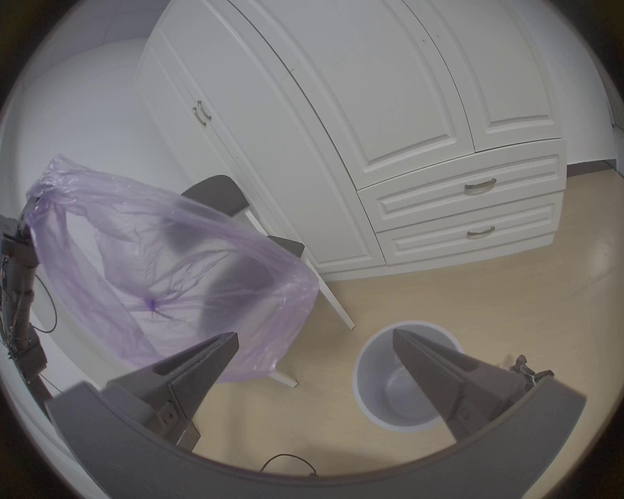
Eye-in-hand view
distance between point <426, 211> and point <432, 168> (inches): 5.7
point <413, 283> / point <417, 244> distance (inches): 7.1
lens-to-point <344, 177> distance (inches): 21.1
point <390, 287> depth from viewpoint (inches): 27.8
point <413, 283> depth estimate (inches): 25.6
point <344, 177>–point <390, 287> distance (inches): 20.0
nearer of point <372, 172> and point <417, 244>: point <372, 172>
